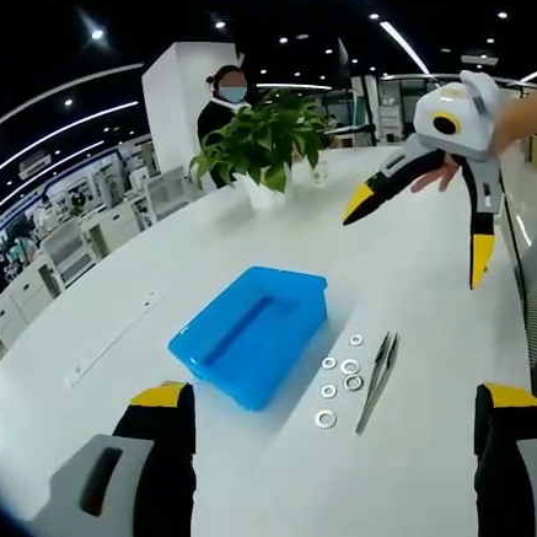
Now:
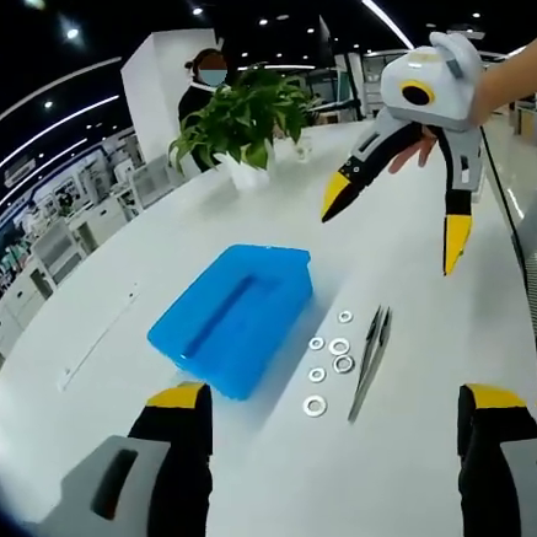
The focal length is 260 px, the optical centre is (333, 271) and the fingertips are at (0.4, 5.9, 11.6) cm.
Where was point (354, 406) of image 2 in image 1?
[361, 420]
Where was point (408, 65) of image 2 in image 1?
[440, 99]
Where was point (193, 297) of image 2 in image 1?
[213, 314]
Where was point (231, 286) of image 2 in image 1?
[249, 306]
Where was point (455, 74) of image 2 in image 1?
[479, 109]
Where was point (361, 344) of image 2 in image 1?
[370, 366]
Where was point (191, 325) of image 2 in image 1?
[210, 338]
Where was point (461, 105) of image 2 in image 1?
[483, 137]
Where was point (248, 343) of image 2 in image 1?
[268, 359]
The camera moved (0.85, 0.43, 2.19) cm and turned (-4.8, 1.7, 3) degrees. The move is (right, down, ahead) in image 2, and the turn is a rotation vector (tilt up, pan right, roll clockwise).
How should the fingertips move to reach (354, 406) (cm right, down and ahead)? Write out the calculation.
Same point in image 1: (361, 420)
Lens distortion: too large to triangulate
Depth ≈ 18.6 cm
Right of the camera ≈ 1.6 cm
Down from the camera ≈ 10.7 cm
Offset = (right, down, depth) - fingertips = (1.6, 10.7, 18.6) - (0.4, 5.9, 11.6) = (1.2, 4.8, 7.0) cm
Between the fingers? no
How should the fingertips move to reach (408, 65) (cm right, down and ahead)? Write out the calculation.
Same point in image 1: (440, 99)
Lens distortion: too large to triangulate
Depth ≈ 14.2 cm
Right of the camera ≈ 5.6 cm
Down from the camera ≈ -15.3 cm
Offset = (right, down, depth) - fingertips = (5.6, -15.3, 14.2) - (0.4, 5.9, 11.6) = (5.2, -21.2, 2.6) cm
Between the fingers? no
